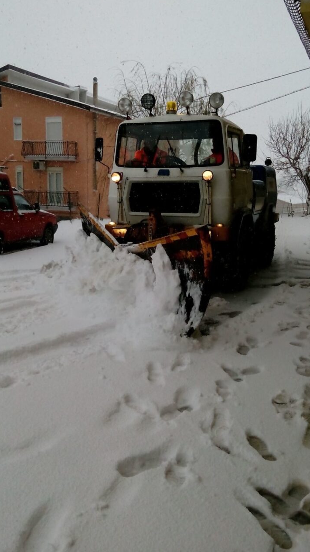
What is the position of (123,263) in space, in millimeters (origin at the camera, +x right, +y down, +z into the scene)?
(-334, -131, 4601)

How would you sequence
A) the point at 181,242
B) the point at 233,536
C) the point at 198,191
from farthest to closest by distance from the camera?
1. the point at 198,191
2. the point at 181,242
3. the point at 233,536

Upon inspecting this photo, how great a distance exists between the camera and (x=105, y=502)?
2.17m

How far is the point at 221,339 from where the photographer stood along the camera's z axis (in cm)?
441

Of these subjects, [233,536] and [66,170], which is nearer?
[233,536]

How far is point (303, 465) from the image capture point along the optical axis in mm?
2538

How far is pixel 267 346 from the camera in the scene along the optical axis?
13.9ft

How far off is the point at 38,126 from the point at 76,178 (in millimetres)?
3997

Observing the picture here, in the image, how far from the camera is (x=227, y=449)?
8.67 feet

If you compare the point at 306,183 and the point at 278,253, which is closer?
the point at 278,253

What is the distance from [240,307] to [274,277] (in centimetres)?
210

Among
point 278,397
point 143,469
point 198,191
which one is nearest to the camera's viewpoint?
point 143,469

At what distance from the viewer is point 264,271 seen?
811 centimetres

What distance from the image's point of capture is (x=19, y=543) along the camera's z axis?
1920mm

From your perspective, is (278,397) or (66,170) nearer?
(278,397)

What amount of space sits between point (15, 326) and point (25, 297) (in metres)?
1.26

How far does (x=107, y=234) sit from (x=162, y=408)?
2.48 meters

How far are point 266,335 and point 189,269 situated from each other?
3.61 ft

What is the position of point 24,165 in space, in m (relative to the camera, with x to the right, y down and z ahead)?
(-8.30, -7.03, 27.92)

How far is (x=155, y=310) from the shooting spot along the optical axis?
13.9 ft

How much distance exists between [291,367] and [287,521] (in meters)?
1.78

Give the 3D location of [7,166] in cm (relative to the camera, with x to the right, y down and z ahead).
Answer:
(-948, -706, 2822)

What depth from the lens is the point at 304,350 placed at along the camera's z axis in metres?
4.13
